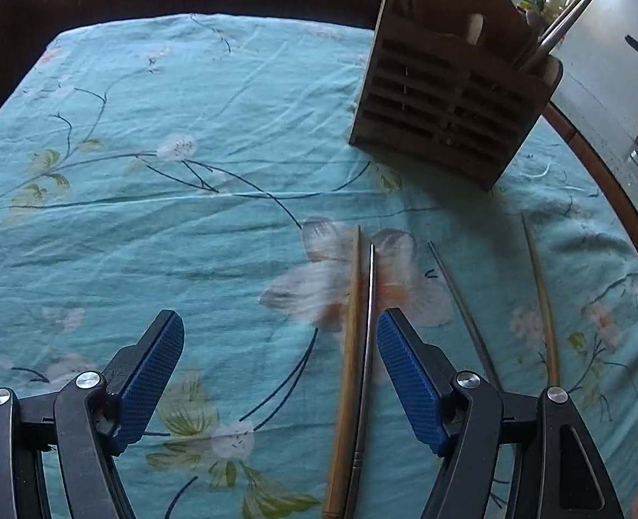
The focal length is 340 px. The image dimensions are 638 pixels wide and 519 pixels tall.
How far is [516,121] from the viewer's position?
218 mm

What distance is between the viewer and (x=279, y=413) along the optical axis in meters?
0.145

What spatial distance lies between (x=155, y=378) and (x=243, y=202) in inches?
5.50

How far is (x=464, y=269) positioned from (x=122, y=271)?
0.215m

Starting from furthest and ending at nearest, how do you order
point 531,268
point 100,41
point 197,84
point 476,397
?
point 100,41 > point 197,84 > point 531,268 > point 476,397

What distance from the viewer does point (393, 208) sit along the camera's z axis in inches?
9.21

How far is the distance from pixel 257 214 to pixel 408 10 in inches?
6.83

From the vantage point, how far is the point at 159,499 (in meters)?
0.108

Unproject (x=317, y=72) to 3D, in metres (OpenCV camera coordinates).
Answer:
(0.003, -0.203, 0.329)

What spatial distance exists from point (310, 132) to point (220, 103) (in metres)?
0.084

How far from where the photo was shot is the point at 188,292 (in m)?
0.166

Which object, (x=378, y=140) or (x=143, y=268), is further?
(x=378, y=140)

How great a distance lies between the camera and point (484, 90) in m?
0.204

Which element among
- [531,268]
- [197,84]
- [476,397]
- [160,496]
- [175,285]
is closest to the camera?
[476,397]

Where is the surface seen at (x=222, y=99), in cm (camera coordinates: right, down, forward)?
(-8.4, -14.2, 26.6)

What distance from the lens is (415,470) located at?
14.1 cm

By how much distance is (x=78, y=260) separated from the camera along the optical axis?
0.156 m

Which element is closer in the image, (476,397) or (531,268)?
(476,397)

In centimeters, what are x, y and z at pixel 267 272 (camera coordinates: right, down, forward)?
(-2.8, 0.7, 18.4)

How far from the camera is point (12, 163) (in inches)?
6.91

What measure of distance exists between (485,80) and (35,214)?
32.9cm

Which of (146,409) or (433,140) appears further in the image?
(433,140)

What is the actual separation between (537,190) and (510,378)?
21.8 cm
